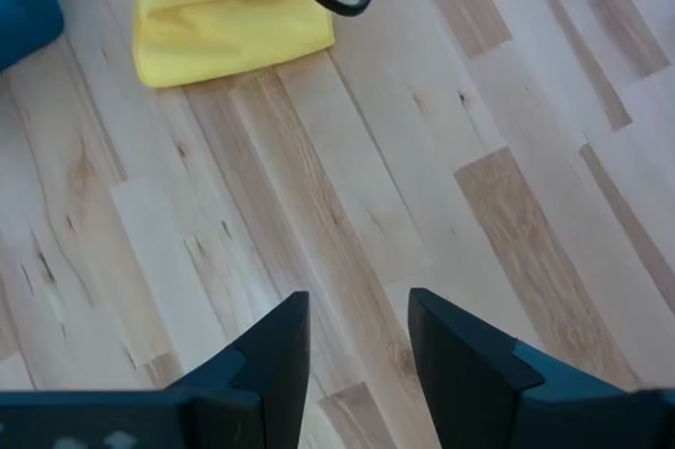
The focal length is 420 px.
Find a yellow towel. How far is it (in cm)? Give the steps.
Location: (204, 39)
Opposite edges: (134, 43), (331, 43)
Size in pixels = 331 - 134 = 197 px
Actual size ≈ 16.4 cm
Depth = focal length · actual size / size in pixels = 420 · 16.4 / 197 = 35.0 cm
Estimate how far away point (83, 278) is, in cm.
35.7
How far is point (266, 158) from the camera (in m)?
0.343
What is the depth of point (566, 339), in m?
0.304
